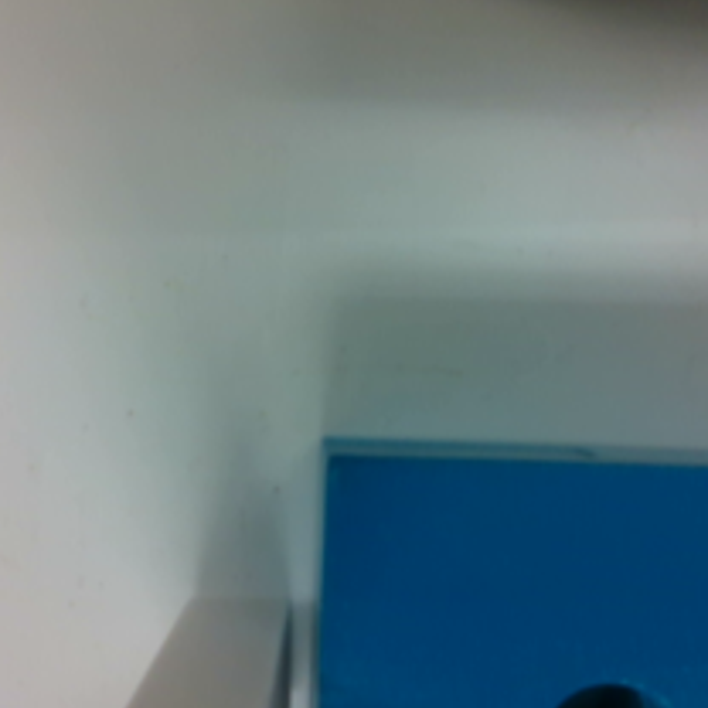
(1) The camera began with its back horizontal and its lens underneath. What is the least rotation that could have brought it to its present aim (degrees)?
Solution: about 3 deg
